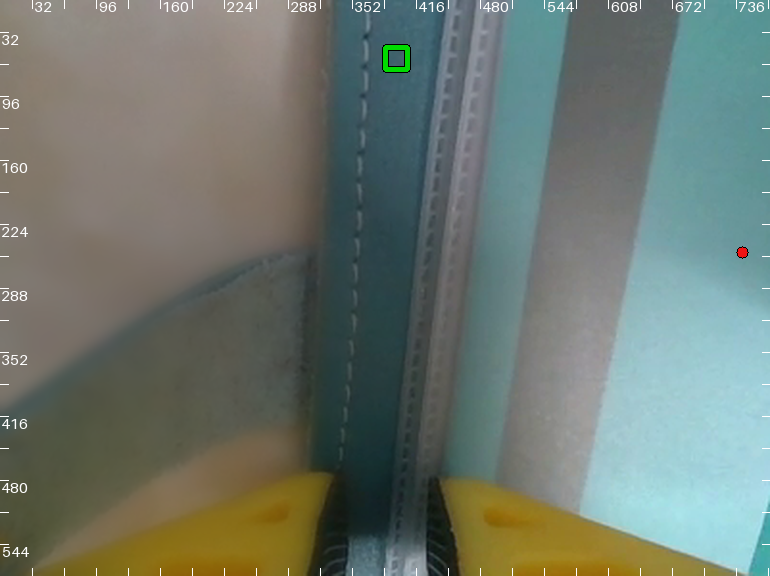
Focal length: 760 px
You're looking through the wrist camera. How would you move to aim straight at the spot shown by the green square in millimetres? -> The move is 1 millimetre right and 54 millimetres up.
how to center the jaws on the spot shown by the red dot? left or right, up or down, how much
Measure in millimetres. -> The move is 43 millimetres right and 30 millimetres up.
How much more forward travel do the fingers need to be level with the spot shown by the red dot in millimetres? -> The spot shown by the red dot is 13 millimetres ahead.
